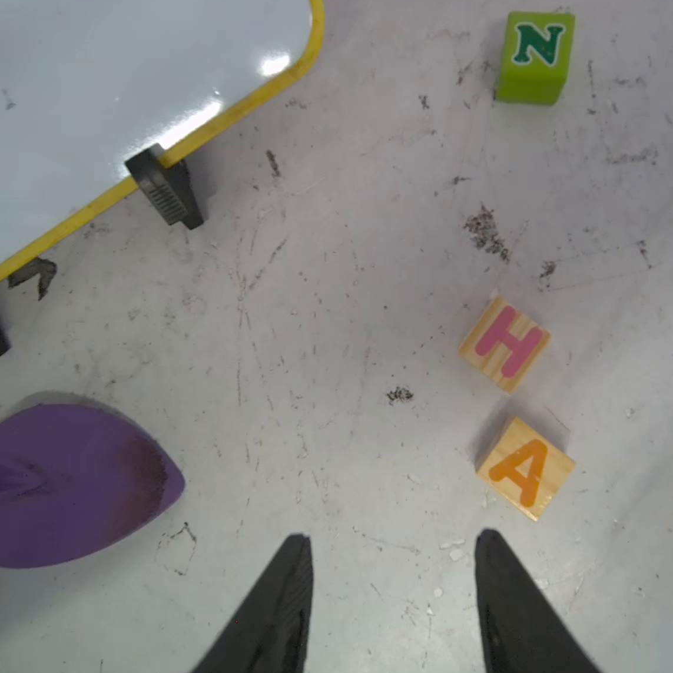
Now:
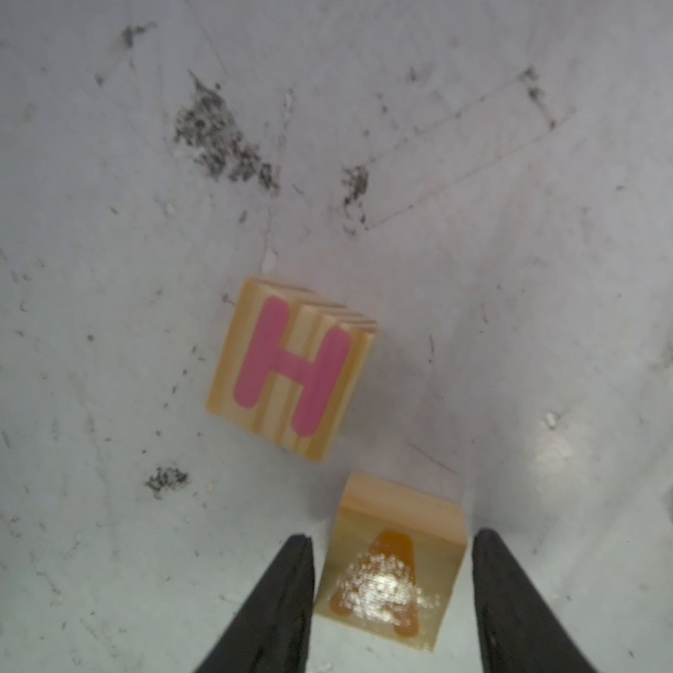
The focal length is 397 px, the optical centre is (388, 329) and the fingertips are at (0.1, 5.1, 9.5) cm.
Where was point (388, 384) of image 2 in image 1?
[543, 371]
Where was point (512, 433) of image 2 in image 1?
[605, 415]
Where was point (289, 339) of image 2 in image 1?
[512, 327]
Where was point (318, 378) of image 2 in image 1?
[521, 350]
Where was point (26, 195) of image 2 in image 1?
[378, 232]
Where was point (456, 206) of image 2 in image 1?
[596, 291]
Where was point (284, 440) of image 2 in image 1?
[494, 377]
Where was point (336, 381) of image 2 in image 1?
[530, 353]
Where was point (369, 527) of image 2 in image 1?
[527, 435]
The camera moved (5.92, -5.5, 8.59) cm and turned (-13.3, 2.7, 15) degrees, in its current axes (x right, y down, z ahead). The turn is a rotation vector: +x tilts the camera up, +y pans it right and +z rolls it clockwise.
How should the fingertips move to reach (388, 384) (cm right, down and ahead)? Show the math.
Same point in image 1: (543, 371)
Lens distortion: small
Corrected for the turn = (543, 371) rotated by (13.3, -2.7, -15) degrees = (517, 240)
Parallax in y = 240 - 384 = -144 px
Pixels from centre = 240 - 329 = -89 px
Depth = (focal length * move down - pixels from centre * move ahead) / parallax = (397 * (-5.5) - (-89) * 8.59) / (-144) = (-2183.5 - (-764.51)) / (-144) = -1418.99 / (-144) = 9.9 cm
Right of the camera = (x - centre x) * depth / focal length = (388 - 388) * 9.9 / 397 = 0.0 cm
Down from the camera = (y - centre y) * depth / focal length = (384 - 329) * 9.9 / 397 = 1.4 cm
From the fingertips = (right, down, depth) - fingertips = (0.0, 1.4, 9.9) - (0.1, 5.1, 9.5) = (-0.1, -3.7, 0.4) cm
Would the fingertips close on that exact spot? no
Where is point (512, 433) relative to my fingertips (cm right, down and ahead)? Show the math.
Same point in image 1: (605, 415)
Lens distortion: small
Corrected for the turn = (605, 415) rotated by (13.3, -2.7, -15) degrees = (583, 267)
Parallax in y = 267 - 433 = -166 px
Pixels from centre = 267 - 329 = -62 px
Depth = (focal length * move down - pixels from centre * move ahead) / parallax = (397 * (-5.5) - (-62) * 8.59) / (-166) = (-2183.5 - (-532.58)) / (-166) = -1650.92 / (-166) = 9.9 cm
Right of the camera ~ 3.1 cm
Down from the camera ~ 2.4 cm
From the fingertips = (right, down, depth) - fingertips = (3.1, 2.4, 9.9) - (0.1, 5.1, 9.5) = (3.0, -2.7, 0.4) cm
Would the fingertips close on that exact spot? no
